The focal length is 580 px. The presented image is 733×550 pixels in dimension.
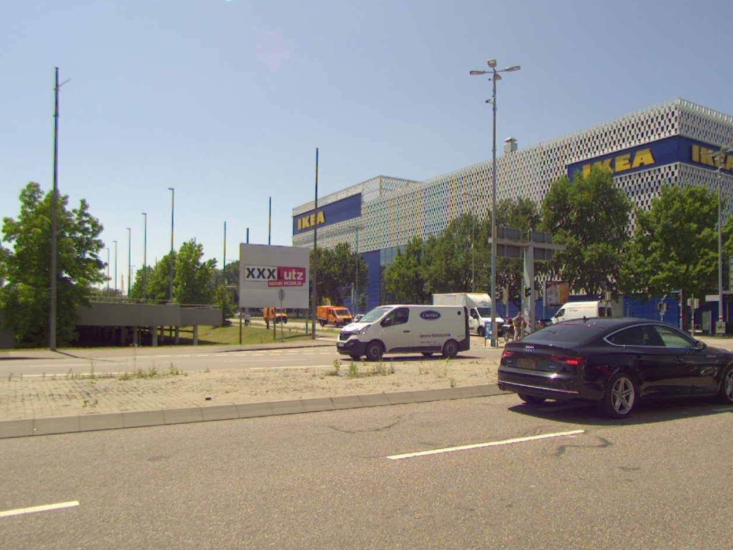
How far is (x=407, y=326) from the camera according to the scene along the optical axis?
20726mm

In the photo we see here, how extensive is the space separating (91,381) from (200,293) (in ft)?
215

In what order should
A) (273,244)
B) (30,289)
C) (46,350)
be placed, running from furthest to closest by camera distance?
(273,244) > (30,289) > (46,350)

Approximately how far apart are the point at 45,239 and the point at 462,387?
24.5m

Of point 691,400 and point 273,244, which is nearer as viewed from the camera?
point 691,400

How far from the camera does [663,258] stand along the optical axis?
59327 mm

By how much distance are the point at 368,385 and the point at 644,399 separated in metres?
4.50

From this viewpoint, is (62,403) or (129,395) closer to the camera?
(62,403)

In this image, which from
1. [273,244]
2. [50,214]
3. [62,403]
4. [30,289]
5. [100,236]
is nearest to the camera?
[62,403]

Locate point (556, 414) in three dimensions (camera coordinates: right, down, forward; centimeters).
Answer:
(265, 187, 800)

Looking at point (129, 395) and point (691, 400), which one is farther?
point (691, 400)

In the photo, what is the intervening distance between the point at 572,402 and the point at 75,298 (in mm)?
29843

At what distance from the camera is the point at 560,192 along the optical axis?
7317cm

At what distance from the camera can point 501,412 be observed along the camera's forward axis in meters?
8.25

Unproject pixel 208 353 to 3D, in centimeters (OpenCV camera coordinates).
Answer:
(-579, 279, 2106)

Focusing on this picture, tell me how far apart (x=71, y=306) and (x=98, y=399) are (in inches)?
1063

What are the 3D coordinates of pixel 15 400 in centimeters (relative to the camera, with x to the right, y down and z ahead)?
(-483, 165, 784)

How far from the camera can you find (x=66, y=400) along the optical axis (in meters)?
7.63

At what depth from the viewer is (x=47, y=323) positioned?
24235 millimetres

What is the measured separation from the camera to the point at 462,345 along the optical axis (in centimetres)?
2171

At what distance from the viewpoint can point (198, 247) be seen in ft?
248

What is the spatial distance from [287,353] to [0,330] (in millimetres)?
19140

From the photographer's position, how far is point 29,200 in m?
28.5
